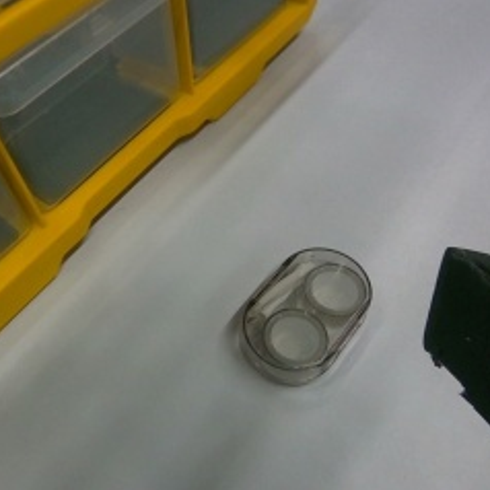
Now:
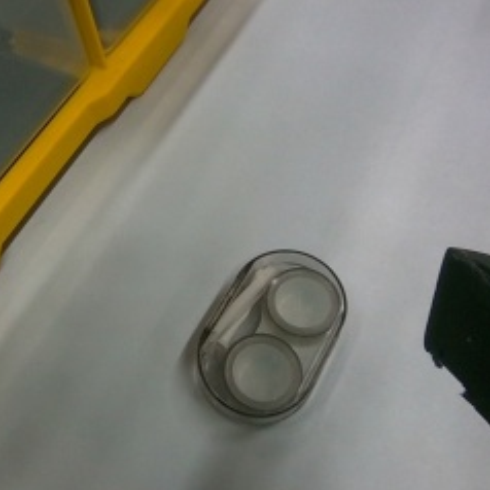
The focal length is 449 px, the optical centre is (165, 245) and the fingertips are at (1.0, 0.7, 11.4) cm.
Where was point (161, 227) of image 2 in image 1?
[222, 223]
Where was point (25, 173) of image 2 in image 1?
[118, 167]
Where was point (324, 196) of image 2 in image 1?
[363, 214]
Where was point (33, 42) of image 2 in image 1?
[137, 68]
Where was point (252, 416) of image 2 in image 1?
[282, 369]
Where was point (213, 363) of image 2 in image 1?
[255, 326]
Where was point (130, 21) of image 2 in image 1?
[216, 61]
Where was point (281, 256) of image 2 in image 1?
[320, 253]
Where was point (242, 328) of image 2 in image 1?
[282, 304]
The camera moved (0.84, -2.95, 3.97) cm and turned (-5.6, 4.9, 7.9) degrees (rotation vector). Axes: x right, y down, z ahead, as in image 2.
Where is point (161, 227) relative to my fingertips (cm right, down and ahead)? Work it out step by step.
Match in image 1: (222, 223)
Lens distortion: small
Without the rotation = (222, 223) rotated by (5.6, -4.9, -7.9) degrees = (177, 174)
Disparity in y = 174 − 227 = -53 px
Pixels from centre = 174 − 245 = -71 px
Depth = (focal length × move down − pixels from centre × move ahead) / disparity = (449 × (-2.95) − (-71) × 3.97) / (-53) = (-1324.55 − (-281.87)) / (-53) = -1042.68 / (-53) = 19.7 cm
Right of the camera = (x − centre x) × depth / focal length = (161 − 165) × 19.7 / 449 = -0.2 cm
Down from the camera = (y − centre y) × depth / focal length = (227 − 245) × 19.7 / 449 = -0.8 cm
Offset = (right, down, depth) − fingertips = (-0.2, -0.8, 19.7) − (1.0, 0.7, 11.4) = (-1.2, -1.5, 8.3) cm
Between the fingers? no
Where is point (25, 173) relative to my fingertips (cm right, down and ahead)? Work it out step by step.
Match in image 1: (118, 167)
Lens distortion: small
Without the rotation = (118, 167) rotated by (5.6, -4.9, -7.9) degrees = (64, 130)
Disparity in y = 130 − 173 = -43 px
Pixels from centre = 130 − 245 = -115 px
Depth = (focal length × move down − pixels from centre × move ahead) / disparity = (449 × (-2.95) − (-115) × 3.97) / (-43) = (-1324.55 − (-456.55)) / (-43) = -868 / (-43) = 20.2 cm
Right of the camera = (x − centre x) × depth / focal length = (25 − 165) × 20.2 / 449 = -6.3 cm
Down from the camera = (y − centre y) × depth / focal length = (173 − 245) × 20.2 / 449 = -3.2 cm
Offset = (right, down, depth) − fingertips = (-6.3, -3.2, 20.2) − (1.0, 0.7, 11.4) = (-7.3, -3.9, 8.8) cm
Between the fingers? no
